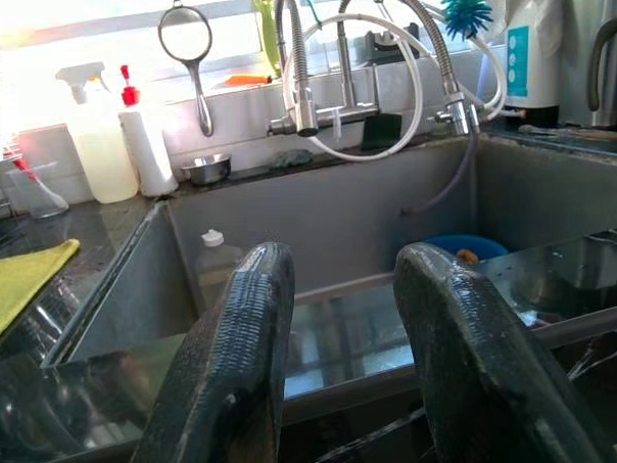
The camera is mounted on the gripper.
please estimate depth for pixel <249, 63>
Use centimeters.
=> ~71.2 cm
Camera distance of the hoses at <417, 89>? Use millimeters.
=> ~684 mm
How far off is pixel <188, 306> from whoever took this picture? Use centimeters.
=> ~59.5 cm
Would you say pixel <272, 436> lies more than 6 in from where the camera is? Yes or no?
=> no
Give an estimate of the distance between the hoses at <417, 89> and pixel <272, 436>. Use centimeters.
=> ~70.4 cm
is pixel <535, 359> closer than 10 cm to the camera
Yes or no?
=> yes
